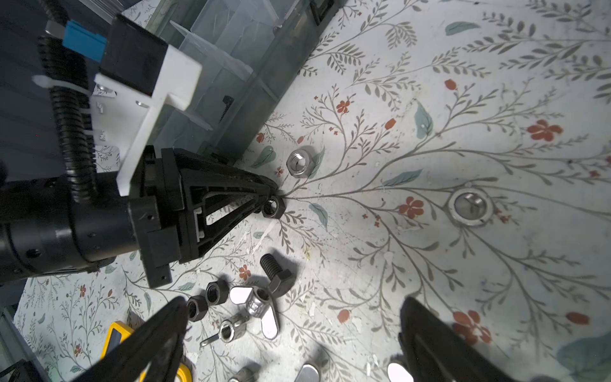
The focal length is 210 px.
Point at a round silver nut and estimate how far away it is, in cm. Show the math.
Location: (300, 163)
Edges: (294, 150), (305, 177)
Size in the image = sqrt((305 - 294)**2 + (177 - 150)**2) = 29 px
Real size ~ 2.7 cm
Depth = focal length * real size / size in the image = 210 * 2.7 / 29 = 19.6 cm
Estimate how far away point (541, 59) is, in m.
0.147
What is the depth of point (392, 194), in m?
0.170
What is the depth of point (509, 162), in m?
0.142
